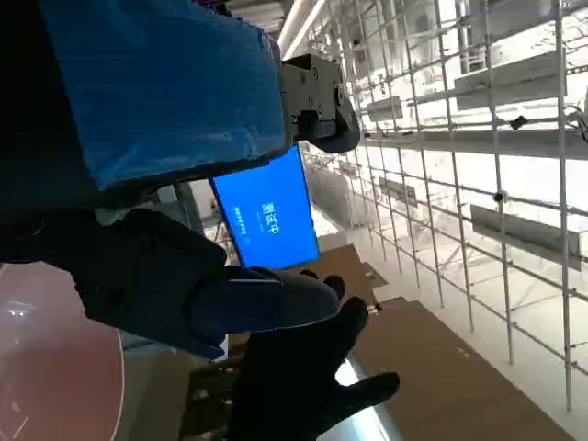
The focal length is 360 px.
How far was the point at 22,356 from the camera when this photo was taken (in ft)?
0.929

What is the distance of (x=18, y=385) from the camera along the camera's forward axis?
27.1 centimetres

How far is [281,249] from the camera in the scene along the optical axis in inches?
61.29

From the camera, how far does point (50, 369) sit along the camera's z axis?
0.961 feet

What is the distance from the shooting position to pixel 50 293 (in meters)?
0.309

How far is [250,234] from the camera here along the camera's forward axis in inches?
58.39
